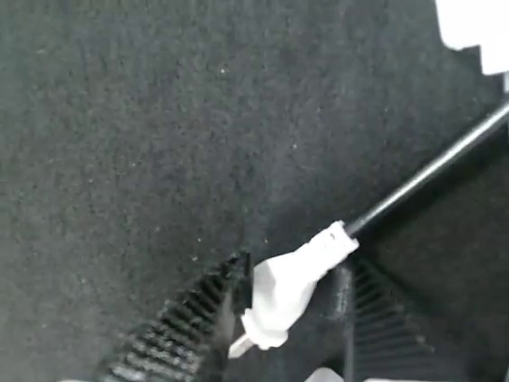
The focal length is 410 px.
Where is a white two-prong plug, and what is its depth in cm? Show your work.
Position in the image: (284, 293)
Endpoints: (256, 266), (306, 305)
Apparent size = sqrt((306 - 256)**2 + (305 - 266)**2) = 63 px
Actual size ~ 1.9 cm
Distance from the camera = focal length * actual size / apparent size = 410 * 1.9 / 63 = 12.4 cm
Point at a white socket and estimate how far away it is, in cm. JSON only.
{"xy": [490, 26], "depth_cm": 8.7}
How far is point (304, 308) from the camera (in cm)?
12.1
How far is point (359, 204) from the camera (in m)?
0.11
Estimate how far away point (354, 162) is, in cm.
11.0
